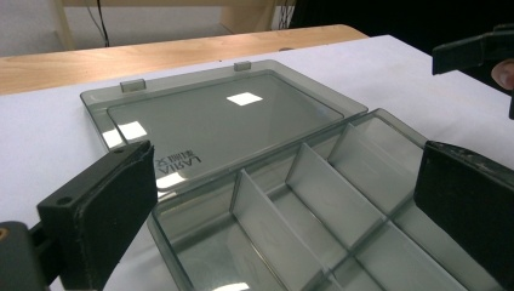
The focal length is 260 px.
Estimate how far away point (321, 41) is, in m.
0.479
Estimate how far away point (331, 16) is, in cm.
124.9
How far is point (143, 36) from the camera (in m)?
1.749
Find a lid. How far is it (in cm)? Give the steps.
Position in the image: (216, 115)
Endpoints: (107, 146), (336, 92)
Size in the image = √((336 − 107)² + (146 − 92)²) = 235 px
Real size ≈ 20.3 cm
Distance from the camera = focal length × real size ÷ size in the image = 260 × 20.3 ÷ 235 = 22.5 cm
